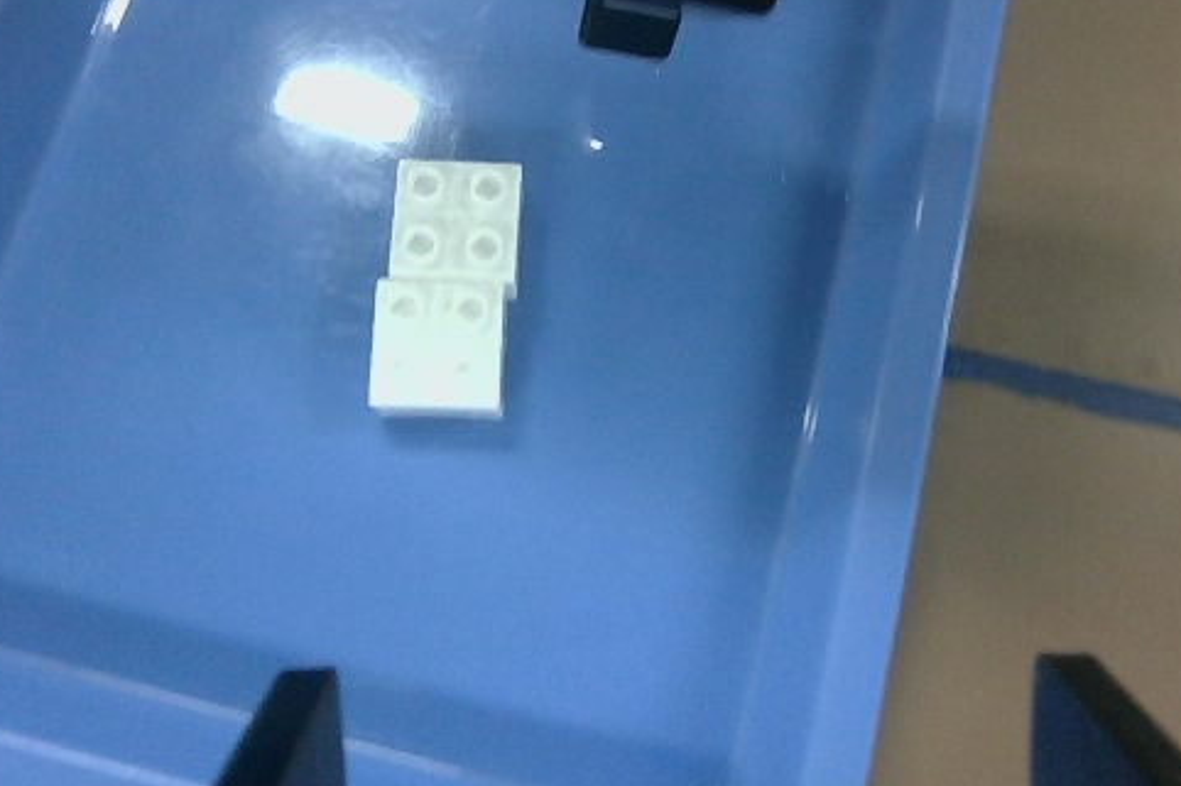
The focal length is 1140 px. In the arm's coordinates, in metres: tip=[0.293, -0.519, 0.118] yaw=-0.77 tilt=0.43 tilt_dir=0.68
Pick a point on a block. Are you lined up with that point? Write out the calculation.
Block: at (434, 366)
Spot straight below the gripper: (621, 672)
Gap right in the image ≈ -0.045 m
Gap up in the image ≈ 0.072 m
Image right, in the arm's axes = (cos(yaw), sin(yaw)) = (cos(-0.77), sin(-0.77)) = (0.718, -0.696)
Image up, in the arm's axes = (-sin(yaw), cos(yaw)) = (0.696, 0.718)
Move = gap right × image right + gap up × image up = -0.045 × (0.718, -0.696) + 0.072 × (0.696, 0.718) = (0.018, 0.083) m
Goal = tip + move = (0.293, -0.519) + (0.018, 0.083) = (0.311, -0.436) m
Length of the move = √(0.018² + 0.083²) = 0.085 m
Lined up (within 0.02 m)? 0.085 ≥ 0.02, so no
